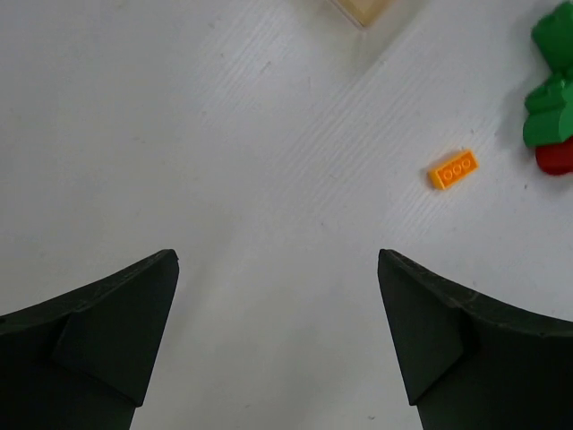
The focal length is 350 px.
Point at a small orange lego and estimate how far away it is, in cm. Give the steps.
Pixel: (448, 174)
Edge pixels: (432, 182), (475, 157)
Size in the image = sqrt((475 - 432)^2 + (182 - 157)^2) = 50 px
Physical size ≈ 3.7 cm
Distance from the camera = focal length * physical size / size in the image = 350 * 3.7 / 50 = 25.9 cm
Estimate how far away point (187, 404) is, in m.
0.255
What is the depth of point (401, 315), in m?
0.122
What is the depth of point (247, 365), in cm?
25.8
